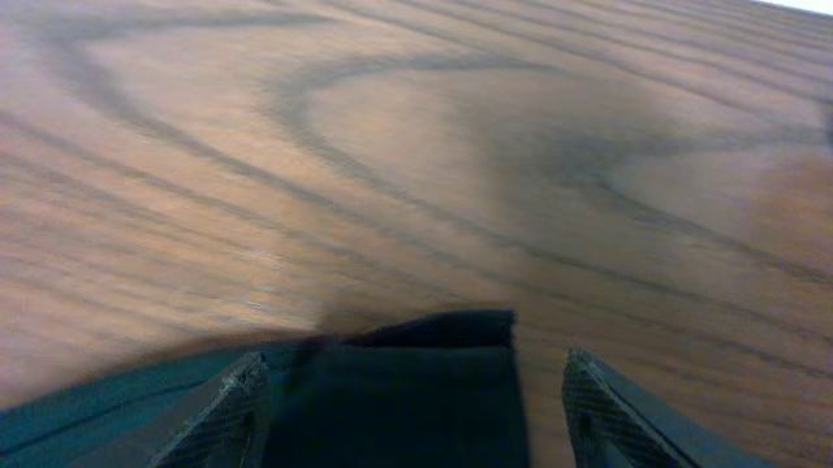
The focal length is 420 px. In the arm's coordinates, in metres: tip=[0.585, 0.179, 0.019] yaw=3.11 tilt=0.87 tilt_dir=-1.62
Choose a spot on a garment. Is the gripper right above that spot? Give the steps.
Garment: at (397, 397)
Where the gripper would land: (409, 395)
Offset right in the picture ≈ -0.003 m
Offset up in the picture ≈ 0.000 m
Picture right, in the arm's axes = (cos(yaw), sin(yaw)) = (cos(3.11), sin(3.11)) = (-1.000, 0.032)
Picture up, in the arm's axes = (-sin(yaw), cos(yaw)) = (-0.032, -1.000)
Move = offset right × picture right + offset up × picture up = -0.003 × (-1.000, 0.032) + 0.000 × (-0.032, -1.000) = (0.003, 0.000) m
Goal = tip + move = (0.585, 0.179) + (0.003, 0.000) = (0.588, 0.179) m
Distance to move = √(0.003² + 0.000²) = 0.003 m
Lined up (within 0.02 m)? 0.003 < 0.02, so yes
